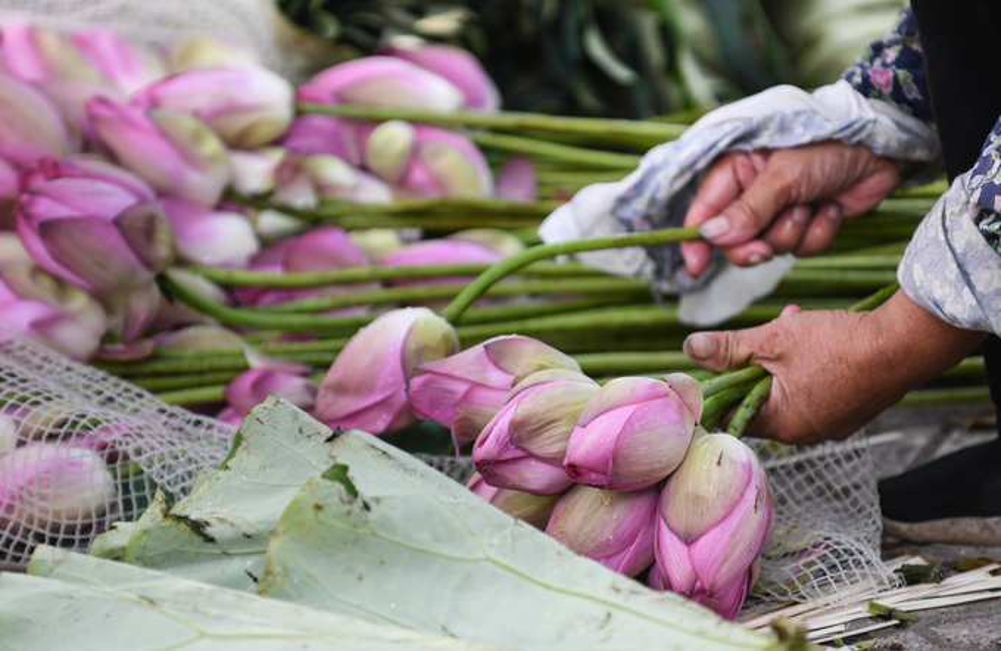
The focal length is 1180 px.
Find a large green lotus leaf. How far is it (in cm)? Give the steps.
Pixel: (234, 502)
Endpoints: (162, 570), (315, 421)
Apparent size = sqrt((315 - 162)**2 + (570 - 421)**2) = 214 px
Physical size ~ 12.0 cm
Depth = focal length * physical size / apparent size = 1180 * 12.0 / 214 = 66.2 cm
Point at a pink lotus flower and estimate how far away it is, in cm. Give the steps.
Pixel: (714, 522)
Endpoints: (702, 601), (727, 435)
Apparent size = sqrt((727 - 702)**2 + (601 - 435)**2) = 168 px
Physical size ~ 9.3 cm
Depth = focal length * physical size / apparent size = 1180 * 9.3 / 168 = 65.3 cm
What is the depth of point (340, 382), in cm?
81.5
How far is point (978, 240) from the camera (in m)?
0.709
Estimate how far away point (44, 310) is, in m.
0.900
